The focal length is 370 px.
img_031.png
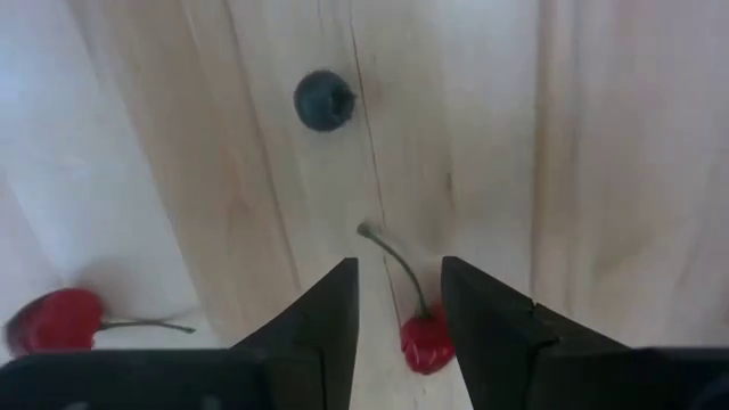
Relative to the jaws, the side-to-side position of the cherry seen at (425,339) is 0.3 inches to the right.
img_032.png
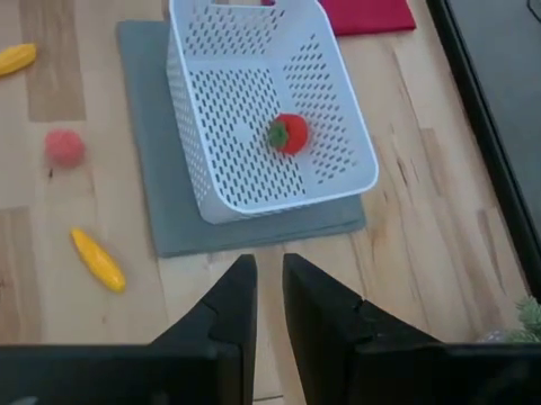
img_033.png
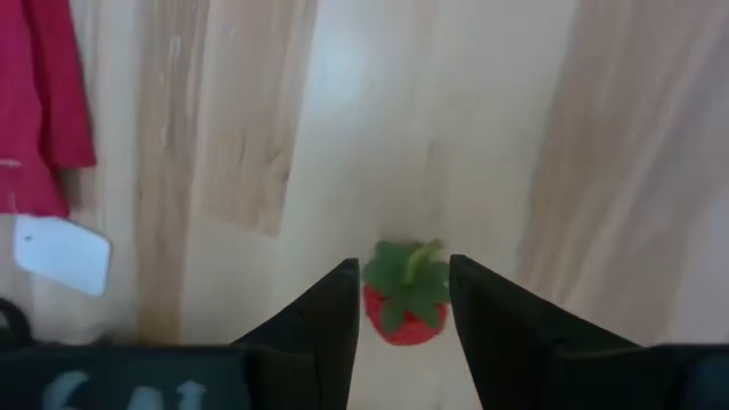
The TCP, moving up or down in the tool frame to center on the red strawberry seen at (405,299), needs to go 0.9 inches down.
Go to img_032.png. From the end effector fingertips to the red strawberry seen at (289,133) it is 10.3 inches.
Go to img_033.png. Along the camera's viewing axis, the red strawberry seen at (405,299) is 5.4 inches out.
